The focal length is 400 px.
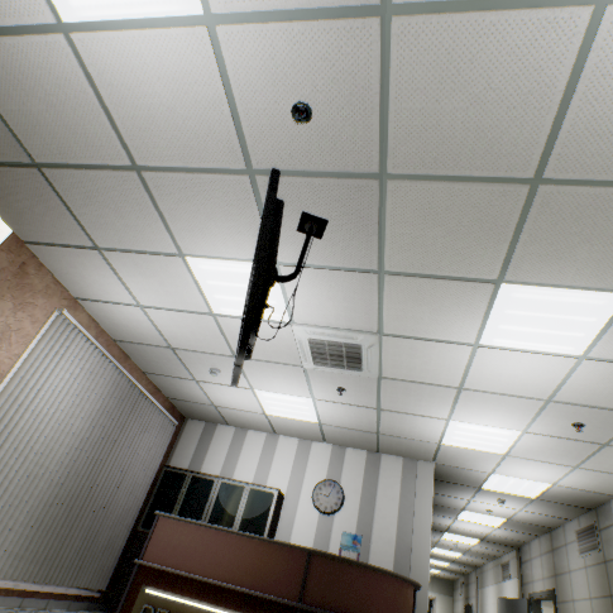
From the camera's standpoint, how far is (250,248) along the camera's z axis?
12.5ft

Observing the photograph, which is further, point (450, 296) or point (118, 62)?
point (450, 296)

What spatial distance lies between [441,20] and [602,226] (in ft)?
5.86

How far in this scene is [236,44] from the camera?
240 cm

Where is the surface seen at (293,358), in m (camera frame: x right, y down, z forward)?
(-0.16, 0.68, 5.33)

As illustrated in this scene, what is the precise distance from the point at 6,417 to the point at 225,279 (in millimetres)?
2878

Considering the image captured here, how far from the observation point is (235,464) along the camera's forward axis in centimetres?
779

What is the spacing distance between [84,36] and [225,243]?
1783 millimetres

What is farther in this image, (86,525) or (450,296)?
(86,525)

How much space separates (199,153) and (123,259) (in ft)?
6.23

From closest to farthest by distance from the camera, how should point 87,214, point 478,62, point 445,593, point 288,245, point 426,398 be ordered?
point 478,62, point 288,245, point 87,214, point 426,398, point 445,593

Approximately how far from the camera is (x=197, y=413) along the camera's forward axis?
26.6 ft

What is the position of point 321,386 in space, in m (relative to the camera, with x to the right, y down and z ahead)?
(0.22, 1.15, 5.81)

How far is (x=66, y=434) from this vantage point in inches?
210

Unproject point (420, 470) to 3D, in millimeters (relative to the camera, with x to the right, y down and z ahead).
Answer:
(2057, 2961, 7226)

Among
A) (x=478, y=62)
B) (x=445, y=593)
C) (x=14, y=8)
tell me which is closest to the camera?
(x=478, y=62)

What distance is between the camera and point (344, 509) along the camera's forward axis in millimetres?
7036

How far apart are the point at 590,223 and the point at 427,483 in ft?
18.7

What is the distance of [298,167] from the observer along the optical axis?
2971 mm

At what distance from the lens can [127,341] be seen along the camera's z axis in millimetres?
6150

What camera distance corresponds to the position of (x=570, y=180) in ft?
8.43

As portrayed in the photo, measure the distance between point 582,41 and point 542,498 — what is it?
316 inches

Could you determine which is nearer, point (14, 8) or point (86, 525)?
point (14, 8)
